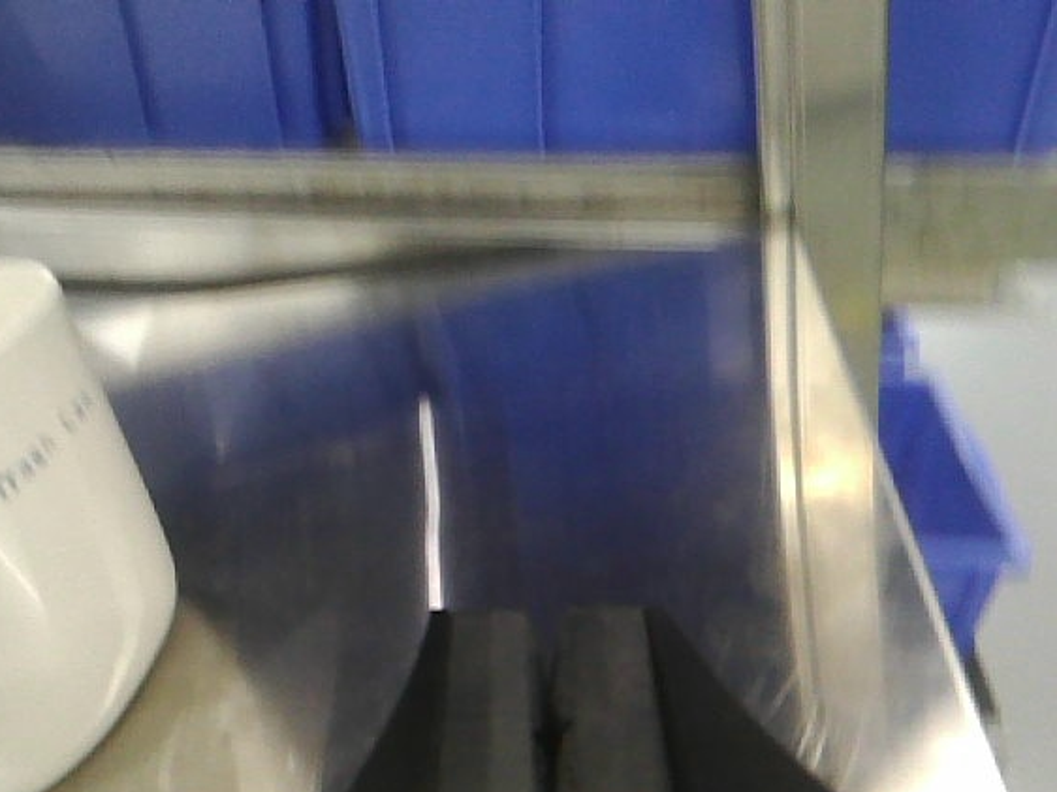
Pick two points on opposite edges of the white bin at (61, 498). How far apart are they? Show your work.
True size: about 12.8 cm
Edges: (61, 290), (61, 777)
Size in the image = 777 - 290 = 487 px
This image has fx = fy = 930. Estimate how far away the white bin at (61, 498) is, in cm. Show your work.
Distance from the camera = focal length * true size / size in the image = 930 * 12.8 / 487 = 24.4 cm
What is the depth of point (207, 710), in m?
0.258
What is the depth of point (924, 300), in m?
0.571
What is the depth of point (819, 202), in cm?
48.9
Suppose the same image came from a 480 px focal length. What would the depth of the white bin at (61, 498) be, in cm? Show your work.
Distance from the camera = focal length * true size / size in the image = 480 * 12.8 / 487 = 12.6 cm
